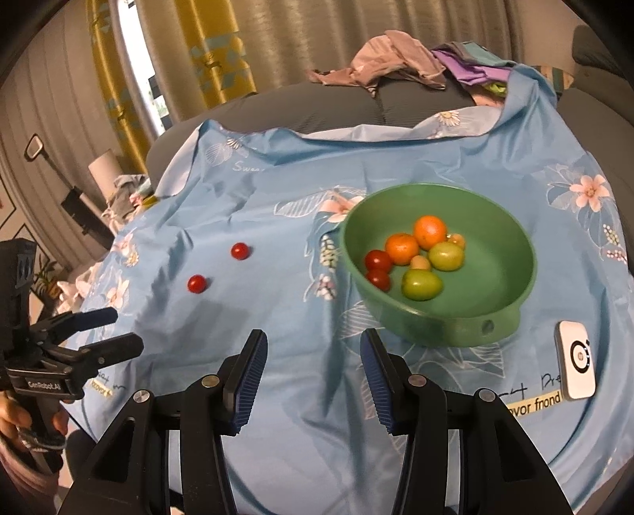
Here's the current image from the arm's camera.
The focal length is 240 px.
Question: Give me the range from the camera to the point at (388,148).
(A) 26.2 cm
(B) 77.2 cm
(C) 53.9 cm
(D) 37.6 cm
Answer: (C)

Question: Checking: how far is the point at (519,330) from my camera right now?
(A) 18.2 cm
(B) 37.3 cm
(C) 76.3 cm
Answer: (A)

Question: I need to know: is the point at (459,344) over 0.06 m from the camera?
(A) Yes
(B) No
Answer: (A)

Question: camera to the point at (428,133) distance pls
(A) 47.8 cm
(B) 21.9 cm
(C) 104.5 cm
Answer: (A)

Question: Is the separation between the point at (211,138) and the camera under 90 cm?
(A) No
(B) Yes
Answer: (B)

